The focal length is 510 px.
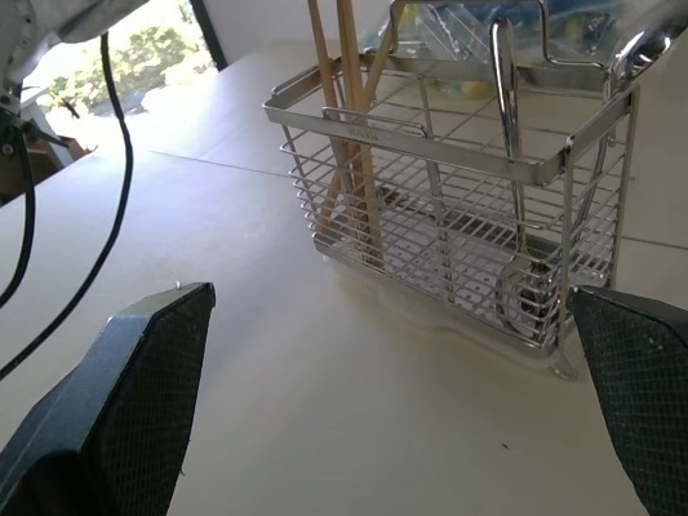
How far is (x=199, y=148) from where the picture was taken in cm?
68.2

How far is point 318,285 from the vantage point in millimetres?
405

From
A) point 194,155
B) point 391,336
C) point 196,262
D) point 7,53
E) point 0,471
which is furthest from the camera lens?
point 194,155

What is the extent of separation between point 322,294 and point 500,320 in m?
0.136

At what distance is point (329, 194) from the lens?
1.272 feet

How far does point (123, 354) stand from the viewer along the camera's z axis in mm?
67

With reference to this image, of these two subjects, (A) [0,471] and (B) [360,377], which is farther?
(B) [360,377]

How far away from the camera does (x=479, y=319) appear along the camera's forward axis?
322 millimetres

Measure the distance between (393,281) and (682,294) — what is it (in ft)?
0.578

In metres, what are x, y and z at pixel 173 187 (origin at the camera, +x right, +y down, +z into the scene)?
(-0.208, -0.086, 0.610)

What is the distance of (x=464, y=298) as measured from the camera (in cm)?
32.0

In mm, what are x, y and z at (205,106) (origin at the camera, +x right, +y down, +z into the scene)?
(-223, -245, 809)

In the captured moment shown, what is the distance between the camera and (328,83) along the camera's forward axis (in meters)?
0.351

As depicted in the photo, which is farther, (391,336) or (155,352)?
(391,336)

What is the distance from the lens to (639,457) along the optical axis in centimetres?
8.1

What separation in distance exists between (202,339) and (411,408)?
0.744 ft

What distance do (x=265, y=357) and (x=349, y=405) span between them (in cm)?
7.9

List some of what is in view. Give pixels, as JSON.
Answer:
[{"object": "wire basket", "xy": [451, 199]}]
